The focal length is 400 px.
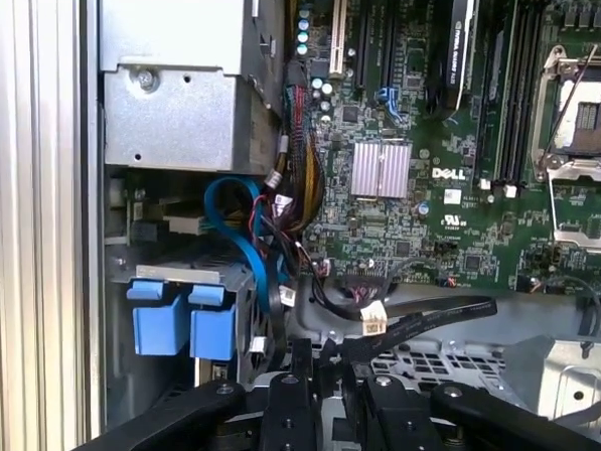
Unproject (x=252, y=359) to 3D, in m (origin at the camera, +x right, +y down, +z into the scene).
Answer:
(-0.031, 0.086, 0.252)

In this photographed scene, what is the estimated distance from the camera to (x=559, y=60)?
0.300 m

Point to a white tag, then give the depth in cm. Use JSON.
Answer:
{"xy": [374, 316], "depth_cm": 21.8}

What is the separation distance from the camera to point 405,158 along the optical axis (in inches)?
12.22

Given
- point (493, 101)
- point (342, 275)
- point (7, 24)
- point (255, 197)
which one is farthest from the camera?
point (342, 275)

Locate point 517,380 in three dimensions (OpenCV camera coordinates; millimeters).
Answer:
(155, 110, 280)

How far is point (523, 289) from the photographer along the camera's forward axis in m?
0.324

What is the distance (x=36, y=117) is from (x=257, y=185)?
0.390 feet

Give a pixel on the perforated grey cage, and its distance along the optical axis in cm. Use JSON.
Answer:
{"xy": [448, 364], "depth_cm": 32.2}

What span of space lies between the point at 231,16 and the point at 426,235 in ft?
0.736

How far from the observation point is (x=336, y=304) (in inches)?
13.38

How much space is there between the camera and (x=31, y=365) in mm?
196

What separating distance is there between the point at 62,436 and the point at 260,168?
0.603 feet

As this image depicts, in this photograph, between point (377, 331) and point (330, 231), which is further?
point (330, 231)

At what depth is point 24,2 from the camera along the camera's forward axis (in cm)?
17.5

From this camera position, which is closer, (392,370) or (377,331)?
(377,331)

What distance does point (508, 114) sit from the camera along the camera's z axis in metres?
0.303

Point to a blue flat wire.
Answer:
[251, 254]

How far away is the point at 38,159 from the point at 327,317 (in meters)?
0.249

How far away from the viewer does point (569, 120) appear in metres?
0.306
